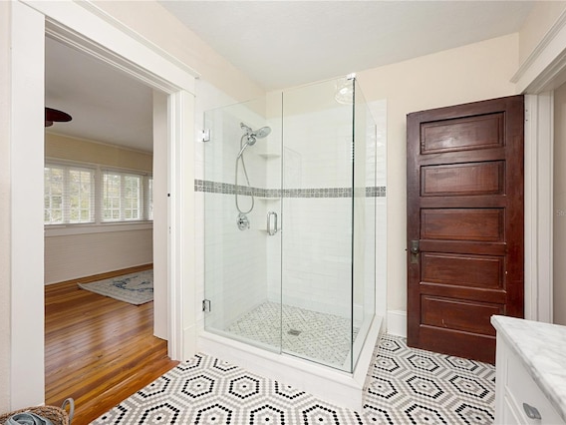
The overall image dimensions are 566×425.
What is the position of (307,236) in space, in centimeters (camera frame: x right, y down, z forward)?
(22, 23, 243)

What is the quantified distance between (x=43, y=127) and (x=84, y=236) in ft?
12.9

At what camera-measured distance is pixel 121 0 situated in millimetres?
1504

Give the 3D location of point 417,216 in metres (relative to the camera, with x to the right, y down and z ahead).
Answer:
(1.10, 0.04, 2.21)

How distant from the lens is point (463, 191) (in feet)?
6.77

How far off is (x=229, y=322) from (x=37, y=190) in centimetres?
169

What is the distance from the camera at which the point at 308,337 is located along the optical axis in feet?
6.87

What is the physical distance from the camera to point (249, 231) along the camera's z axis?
8.42 ft

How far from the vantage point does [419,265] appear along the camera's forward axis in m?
2.21

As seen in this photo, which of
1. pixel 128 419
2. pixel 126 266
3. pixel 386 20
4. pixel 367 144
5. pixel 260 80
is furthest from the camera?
pixel 126 266

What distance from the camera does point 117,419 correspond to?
1375mm

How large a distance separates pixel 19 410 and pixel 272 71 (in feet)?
9.73

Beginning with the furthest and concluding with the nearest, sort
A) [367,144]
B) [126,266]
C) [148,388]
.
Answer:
[126,266]
[367,144]
[148,388]

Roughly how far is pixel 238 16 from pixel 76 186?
4.13 meters

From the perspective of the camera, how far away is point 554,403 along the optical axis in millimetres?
628

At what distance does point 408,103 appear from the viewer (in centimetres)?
245

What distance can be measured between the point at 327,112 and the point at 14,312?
2267mm

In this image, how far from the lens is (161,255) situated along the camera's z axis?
2237 mm

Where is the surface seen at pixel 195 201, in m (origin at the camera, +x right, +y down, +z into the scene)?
(-0.70, -0.09, 2.06)

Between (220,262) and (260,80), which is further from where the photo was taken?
(260,80)

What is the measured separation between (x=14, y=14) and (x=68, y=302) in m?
3.16

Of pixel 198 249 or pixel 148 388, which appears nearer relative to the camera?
pixel 148 388

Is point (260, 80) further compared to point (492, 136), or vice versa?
point (260, 80)
